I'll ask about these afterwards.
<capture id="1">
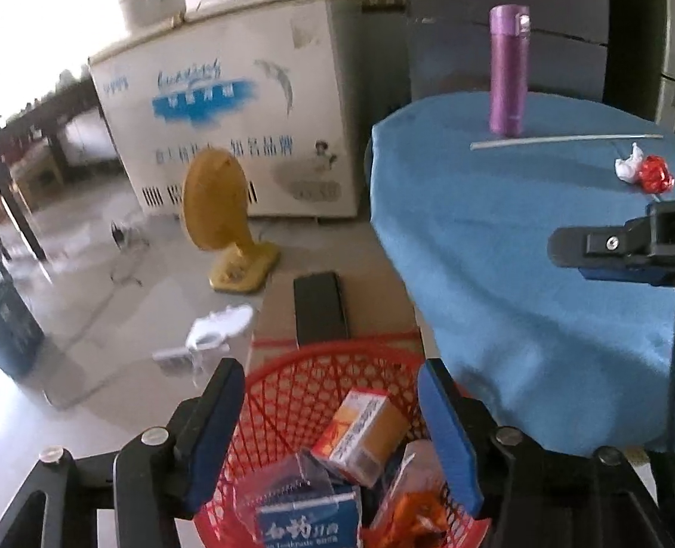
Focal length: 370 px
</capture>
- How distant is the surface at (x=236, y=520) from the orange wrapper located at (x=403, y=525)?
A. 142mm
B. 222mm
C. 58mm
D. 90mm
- A
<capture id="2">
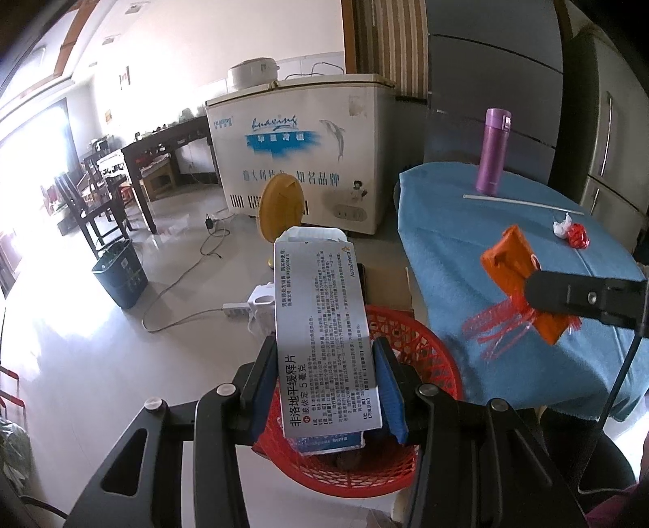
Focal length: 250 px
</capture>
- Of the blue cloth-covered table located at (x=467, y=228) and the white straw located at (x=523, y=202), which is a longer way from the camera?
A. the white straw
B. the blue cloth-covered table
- A
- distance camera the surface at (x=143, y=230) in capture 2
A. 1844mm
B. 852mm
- A
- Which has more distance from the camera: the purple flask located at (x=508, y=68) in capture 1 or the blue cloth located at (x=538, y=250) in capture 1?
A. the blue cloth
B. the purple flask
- B
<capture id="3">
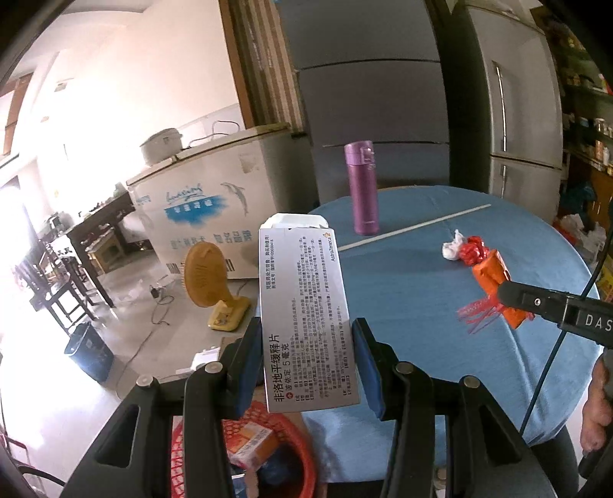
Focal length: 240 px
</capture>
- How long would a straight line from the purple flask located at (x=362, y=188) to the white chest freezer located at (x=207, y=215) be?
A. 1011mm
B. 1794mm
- A
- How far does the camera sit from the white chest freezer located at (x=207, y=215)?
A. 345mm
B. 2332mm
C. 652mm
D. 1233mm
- D
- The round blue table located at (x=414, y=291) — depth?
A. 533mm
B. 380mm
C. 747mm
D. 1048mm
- B
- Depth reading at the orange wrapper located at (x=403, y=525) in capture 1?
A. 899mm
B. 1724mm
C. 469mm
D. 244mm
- D
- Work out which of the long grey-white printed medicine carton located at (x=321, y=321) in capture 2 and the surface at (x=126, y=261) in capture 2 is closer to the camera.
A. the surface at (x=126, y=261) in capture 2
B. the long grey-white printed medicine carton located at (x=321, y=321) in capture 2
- B
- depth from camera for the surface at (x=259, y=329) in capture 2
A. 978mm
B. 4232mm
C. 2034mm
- A
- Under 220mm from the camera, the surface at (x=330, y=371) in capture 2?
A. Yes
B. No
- A
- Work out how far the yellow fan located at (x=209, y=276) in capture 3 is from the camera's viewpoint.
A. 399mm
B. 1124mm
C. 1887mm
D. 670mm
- B
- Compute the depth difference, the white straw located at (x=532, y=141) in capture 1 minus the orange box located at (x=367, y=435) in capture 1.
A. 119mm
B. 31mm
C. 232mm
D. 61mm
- C
